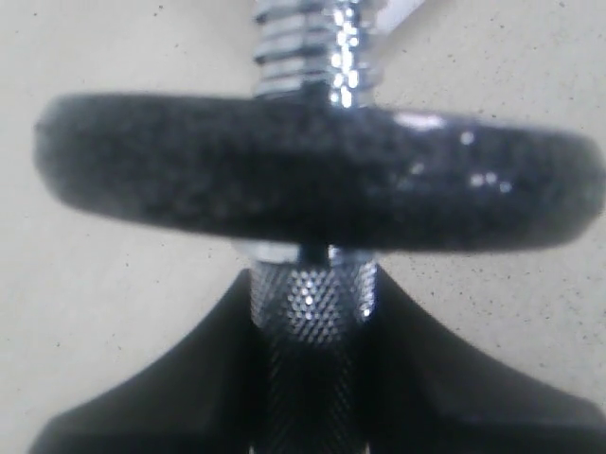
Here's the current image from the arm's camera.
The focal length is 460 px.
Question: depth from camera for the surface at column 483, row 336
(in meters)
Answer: about 0.177 meters

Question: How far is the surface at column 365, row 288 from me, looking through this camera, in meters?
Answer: about 0.093 meters

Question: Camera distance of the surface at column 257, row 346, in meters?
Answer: about 0.095 meters

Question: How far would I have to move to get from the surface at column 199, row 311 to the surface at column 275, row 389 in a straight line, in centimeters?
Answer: about 13.9 centimeters

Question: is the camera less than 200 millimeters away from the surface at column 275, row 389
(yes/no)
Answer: yes

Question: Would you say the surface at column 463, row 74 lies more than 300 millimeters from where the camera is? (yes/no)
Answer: no

